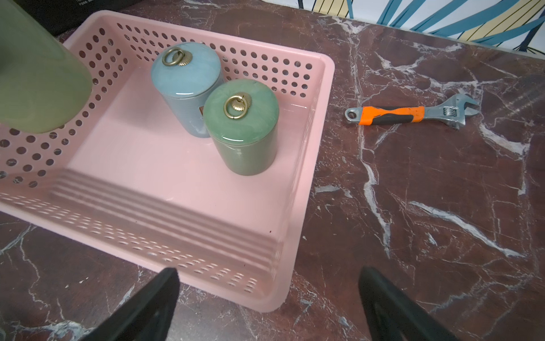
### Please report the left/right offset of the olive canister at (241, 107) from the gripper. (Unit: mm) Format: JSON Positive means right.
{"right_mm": -28}

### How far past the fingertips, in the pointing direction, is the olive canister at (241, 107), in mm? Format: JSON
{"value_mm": 130}

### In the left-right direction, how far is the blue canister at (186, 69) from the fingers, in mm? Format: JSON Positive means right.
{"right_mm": -91}

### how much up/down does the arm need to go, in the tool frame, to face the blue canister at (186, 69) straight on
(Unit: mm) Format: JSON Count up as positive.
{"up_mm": 84}

